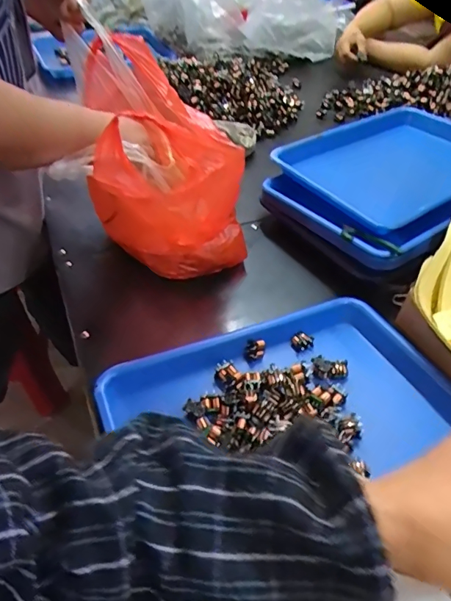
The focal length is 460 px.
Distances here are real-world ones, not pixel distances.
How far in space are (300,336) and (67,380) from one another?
1.222m

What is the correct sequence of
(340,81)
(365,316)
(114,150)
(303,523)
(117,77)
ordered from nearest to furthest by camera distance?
(303,523)
(114,150)
(365,316)
(117,77)
(340,81)

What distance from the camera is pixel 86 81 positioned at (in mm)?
606

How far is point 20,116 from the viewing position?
0.446m

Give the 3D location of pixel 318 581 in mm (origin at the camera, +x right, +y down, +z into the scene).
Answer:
(40, 120, 198)

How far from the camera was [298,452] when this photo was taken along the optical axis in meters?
0.265

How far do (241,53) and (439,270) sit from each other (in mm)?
920

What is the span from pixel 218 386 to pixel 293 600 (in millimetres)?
295

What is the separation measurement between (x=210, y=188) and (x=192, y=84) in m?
0.550

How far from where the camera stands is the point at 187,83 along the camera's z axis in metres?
0.944

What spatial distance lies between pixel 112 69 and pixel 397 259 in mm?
443

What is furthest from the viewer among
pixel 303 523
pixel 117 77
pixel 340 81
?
pixel 340 81

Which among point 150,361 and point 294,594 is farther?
point 150,361

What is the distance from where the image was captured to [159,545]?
208 millimetres

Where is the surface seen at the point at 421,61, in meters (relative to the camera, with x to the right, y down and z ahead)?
(0.503, -0.614, 1.186)

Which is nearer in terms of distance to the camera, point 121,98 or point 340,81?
point 121,98

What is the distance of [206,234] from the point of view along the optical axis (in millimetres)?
566

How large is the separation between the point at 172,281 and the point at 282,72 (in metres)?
0.865

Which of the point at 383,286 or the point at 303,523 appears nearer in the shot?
the point at 303,523

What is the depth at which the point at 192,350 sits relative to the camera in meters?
0.502

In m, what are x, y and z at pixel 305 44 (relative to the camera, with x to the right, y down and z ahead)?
(0.216, -0.689, 1.243)

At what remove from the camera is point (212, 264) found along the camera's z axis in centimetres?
62.2

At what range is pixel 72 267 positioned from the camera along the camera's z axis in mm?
650
